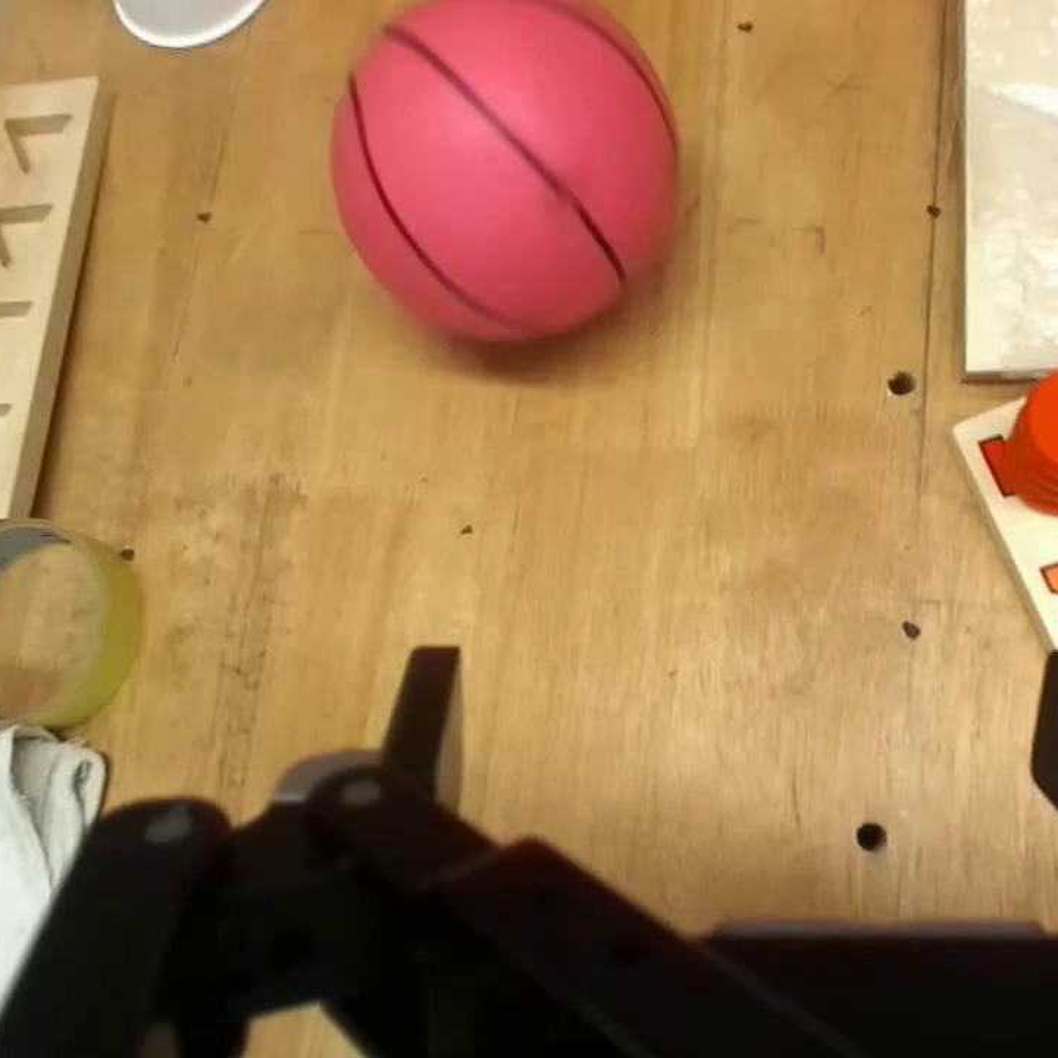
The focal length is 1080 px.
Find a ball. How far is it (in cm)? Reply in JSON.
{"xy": [503, 141], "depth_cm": 31.2}
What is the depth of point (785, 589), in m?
0.376
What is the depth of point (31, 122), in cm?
48.8
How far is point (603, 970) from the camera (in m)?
0.083
